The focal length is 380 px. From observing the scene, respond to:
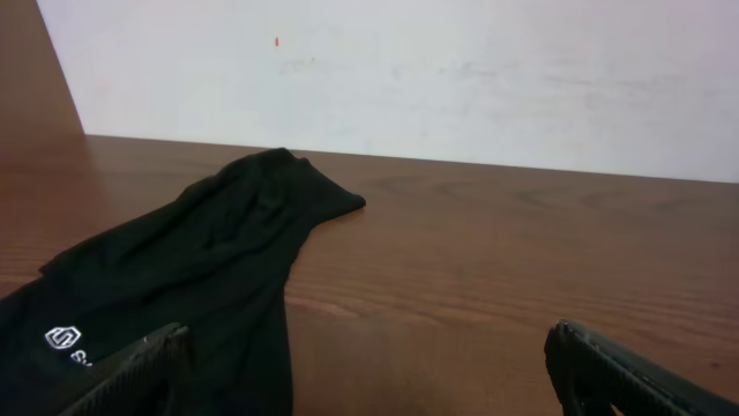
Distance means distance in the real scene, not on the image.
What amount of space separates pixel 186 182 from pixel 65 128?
276 millimetres

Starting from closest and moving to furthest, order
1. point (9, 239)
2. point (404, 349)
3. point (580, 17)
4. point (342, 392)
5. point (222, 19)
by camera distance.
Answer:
point (342, 392) → point (404, 349) → point (9, 239) → point (580, 17) → point (222, 19)

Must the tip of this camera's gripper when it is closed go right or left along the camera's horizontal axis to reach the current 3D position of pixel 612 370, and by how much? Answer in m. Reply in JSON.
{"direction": "right", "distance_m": 0.047}

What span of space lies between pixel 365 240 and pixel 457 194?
17.3cm

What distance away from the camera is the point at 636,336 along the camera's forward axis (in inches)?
12.58

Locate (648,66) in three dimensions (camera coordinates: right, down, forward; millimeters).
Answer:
(392, -202, 527)

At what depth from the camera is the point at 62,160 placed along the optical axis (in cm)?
55.7

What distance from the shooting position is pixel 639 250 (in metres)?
0.430

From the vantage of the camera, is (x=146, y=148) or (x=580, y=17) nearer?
(x=580, y=17)

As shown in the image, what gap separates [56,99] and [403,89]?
0.547m

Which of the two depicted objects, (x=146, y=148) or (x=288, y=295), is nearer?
(x=288, y=295)

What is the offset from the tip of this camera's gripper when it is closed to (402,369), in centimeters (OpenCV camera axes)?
(2.4, 8.7, 18.7)

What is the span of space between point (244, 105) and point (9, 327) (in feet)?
1.356

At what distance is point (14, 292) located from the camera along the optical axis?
0.314 m

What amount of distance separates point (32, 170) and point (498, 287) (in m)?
0.635

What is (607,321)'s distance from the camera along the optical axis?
332 millimetres

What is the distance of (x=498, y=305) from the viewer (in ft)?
1.128

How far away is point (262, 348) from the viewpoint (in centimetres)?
28.6

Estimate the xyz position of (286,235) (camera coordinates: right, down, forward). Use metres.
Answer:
(-0.091, 0.028, 0.399)

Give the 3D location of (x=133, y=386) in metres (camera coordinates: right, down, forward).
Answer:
(-0.046, 0.034, 0.071)

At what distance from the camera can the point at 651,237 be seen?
0.455 meters

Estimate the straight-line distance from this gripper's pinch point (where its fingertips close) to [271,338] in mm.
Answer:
226

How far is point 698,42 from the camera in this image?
1.666 feet

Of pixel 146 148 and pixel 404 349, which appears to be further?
pixel 146 148

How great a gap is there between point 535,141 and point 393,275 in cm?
36.8

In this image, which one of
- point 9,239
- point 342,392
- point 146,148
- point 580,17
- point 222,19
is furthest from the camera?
point 146,148

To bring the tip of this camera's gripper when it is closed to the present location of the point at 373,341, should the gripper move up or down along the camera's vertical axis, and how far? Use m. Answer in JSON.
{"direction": "down", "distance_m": 0.073}
